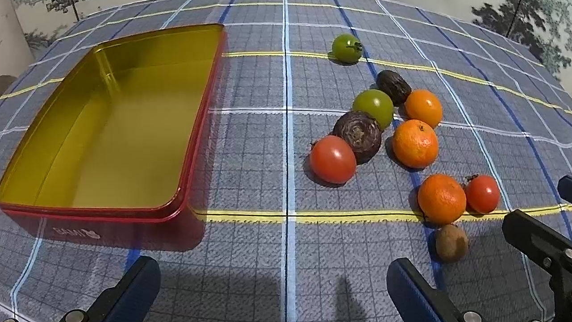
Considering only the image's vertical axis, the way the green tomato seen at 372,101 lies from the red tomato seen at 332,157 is up.
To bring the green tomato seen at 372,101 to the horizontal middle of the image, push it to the left.
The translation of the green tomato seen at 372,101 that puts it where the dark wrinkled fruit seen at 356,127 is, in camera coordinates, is 0.7 inches to the left, 1.0 inches down and 0.4 inches back.
